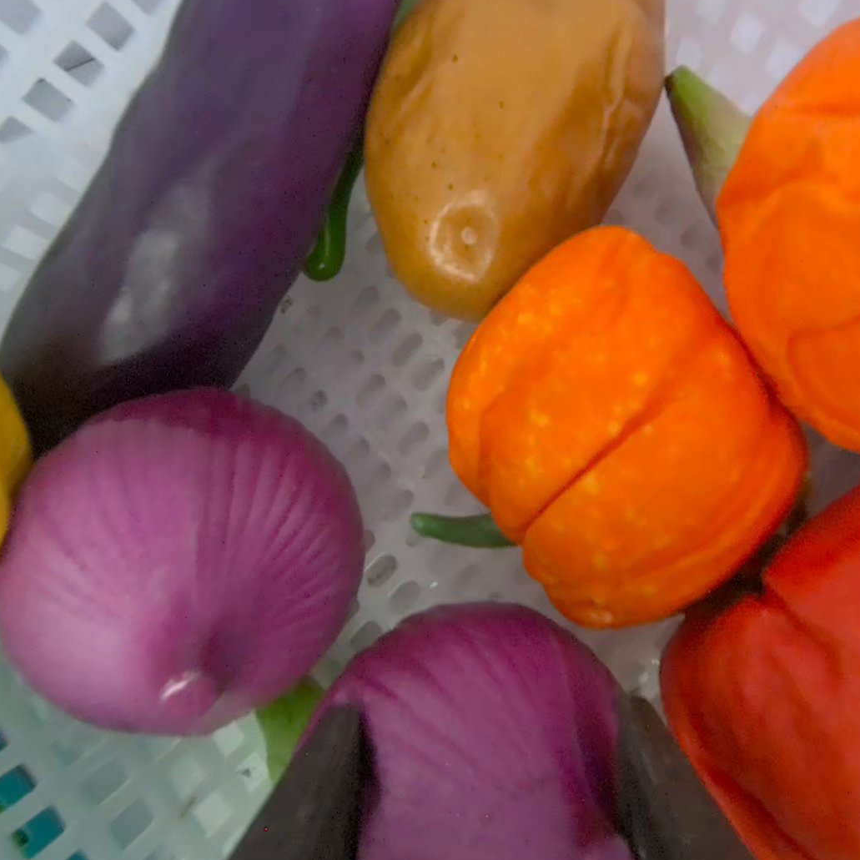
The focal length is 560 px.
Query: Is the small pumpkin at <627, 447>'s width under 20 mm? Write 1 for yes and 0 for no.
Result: 0
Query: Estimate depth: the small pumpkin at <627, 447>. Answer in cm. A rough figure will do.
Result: The small pumpkin at <627, 447> sits about 9 cm away.
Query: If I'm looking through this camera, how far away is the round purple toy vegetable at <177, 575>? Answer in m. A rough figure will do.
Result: Around 0.11 m.
